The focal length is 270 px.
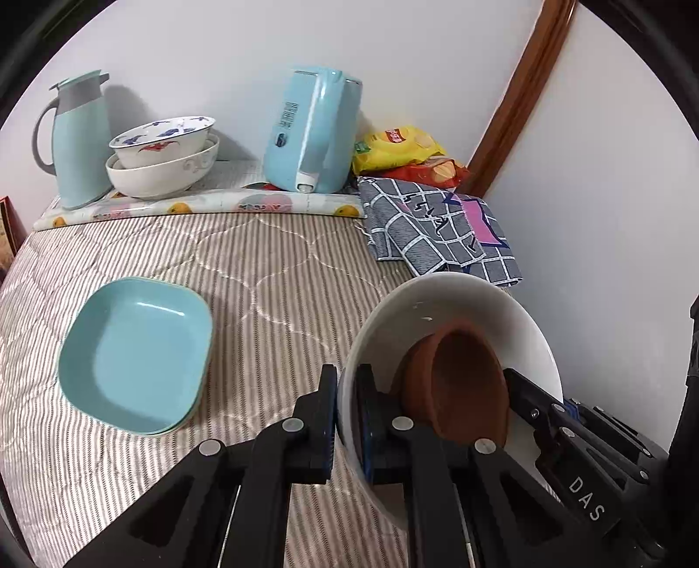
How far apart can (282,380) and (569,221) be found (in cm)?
57.3

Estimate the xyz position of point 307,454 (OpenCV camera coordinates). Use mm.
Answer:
(-11, 44, 69)

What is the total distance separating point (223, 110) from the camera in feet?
1.175

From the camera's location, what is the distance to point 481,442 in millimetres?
66

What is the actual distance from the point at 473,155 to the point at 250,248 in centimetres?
59.2

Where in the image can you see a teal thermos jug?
(78, 139)

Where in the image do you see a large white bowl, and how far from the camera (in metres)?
[464, 300], 0.133 metres

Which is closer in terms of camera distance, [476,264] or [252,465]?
[252,465]

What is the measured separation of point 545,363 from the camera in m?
0.117

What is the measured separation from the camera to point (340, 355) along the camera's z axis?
0.873 feet

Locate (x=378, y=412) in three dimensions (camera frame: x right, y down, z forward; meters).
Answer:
(0.011, 0.036, 0.084)

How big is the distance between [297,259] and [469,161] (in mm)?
550

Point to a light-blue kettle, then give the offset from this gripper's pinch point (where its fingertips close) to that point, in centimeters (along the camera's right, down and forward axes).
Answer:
(313, 131), offset (-3.8, -24.3, 14.3)

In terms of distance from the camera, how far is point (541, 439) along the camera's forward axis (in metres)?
0.083

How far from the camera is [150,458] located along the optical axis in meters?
0.152

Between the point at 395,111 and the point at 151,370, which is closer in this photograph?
the point at 151,370

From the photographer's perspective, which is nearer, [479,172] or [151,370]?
[151,370]

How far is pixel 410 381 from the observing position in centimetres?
10.1

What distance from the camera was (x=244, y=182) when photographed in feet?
1.311

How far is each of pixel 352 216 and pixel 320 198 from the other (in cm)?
5.9

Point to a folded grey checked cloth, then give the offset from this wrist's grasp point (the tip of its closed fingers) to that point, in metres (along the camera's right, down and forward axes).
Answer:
[437,228], offset (0.141, -0.151, 0.252)
